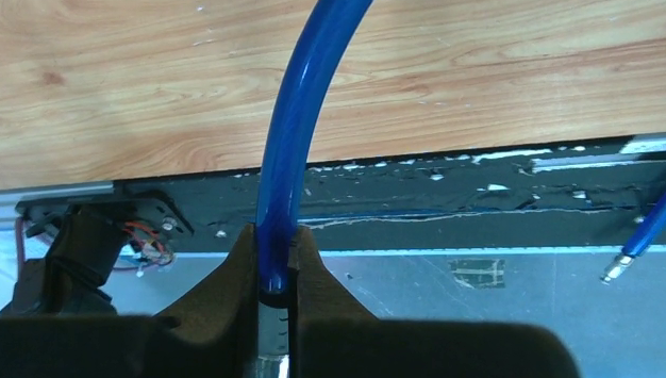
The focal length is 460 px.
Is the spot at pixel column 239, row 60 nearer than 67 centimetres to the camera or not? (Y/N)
Y

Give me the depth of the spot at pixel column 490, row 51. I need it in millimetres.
About 255 millimetres.

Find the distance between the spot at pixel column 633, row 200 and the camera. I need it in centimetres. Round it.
Around 33 centimetres.

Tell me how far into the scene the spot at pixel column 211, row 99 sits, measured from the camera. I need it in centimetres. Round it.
Maybe 31 centimetres.

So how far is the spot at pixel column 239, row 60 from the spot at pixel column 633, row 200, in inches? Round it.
Around 11 inches.

